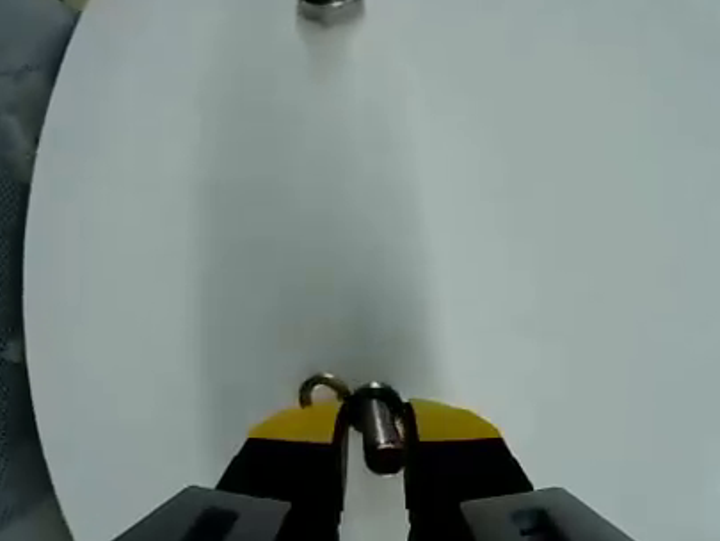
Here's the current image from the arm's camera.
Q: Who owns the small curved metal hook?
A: The photo can't tell us that.
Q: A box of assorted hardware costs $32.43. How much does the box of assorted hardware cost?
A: The box of assorted hardware costs $32.43.
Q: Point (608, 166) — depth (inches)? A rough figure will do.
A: The camera sees point (608, 166) at a depth of 6 inches.
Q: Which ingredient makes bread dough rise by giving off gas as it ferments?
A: Yeast makes bread dough rise.
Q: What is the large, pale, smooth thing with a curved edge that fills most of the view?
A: It looks like a white round tabletop.
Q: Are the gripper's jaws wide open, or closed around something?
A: The jaws are closed around a small metal part.
